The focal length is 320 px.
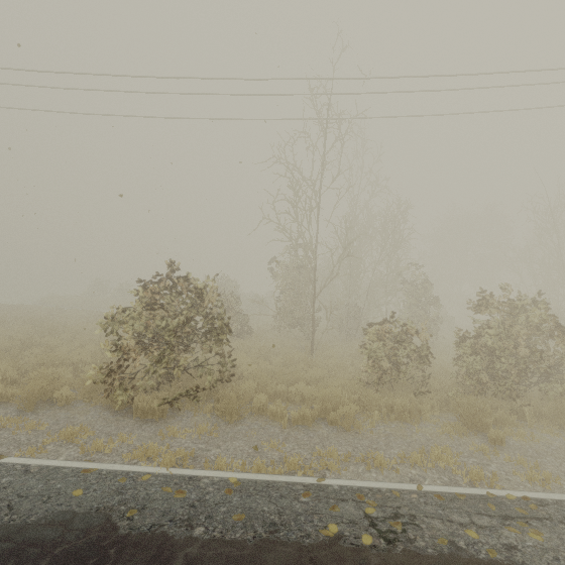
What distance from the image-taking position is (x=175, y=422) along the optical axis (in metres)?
6.93

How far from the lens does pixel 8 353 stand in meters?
11.1

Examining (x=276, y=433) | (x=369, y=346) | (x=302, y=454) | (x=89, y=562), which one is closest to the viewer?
(x=89, y=562)

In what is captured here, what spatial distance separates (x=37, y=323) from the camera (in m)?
17.9

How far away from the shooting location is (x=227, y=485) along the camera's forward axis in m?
4.55

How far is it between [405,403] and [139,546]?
6160mm

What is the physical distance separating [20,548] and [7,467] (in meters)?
1.97

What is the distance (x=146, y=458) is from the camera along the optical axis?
5.44m

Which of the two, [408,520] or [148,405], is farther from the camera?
[148,405]

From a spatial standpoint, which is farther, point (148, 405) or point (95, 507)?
point (148, 405)

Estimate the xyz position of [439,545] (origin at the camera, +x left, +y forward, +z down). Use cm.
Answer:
(-175, 353, 291)

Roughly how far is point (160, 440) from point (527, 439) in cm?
759

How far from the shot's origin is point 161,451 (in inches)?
226

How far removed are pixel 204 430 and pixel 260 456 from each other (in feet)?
4.46

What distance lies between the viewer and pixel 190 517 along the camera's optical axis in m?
3.88

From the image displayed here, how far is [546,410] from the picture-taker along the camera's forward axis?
322 inches

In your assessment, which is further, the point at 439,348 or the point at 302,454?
the point at 439,348

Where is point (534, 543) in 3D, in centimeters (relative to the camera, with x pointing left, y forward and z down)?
(-289, 360, 299)

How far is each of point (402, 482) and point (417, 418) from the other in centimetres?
278

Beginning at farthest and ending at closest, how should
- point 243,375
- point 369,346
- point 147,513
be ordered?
point 243,375 → point 369,346 → point 147,513

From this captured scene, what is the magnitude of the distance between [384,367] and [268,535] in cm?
594
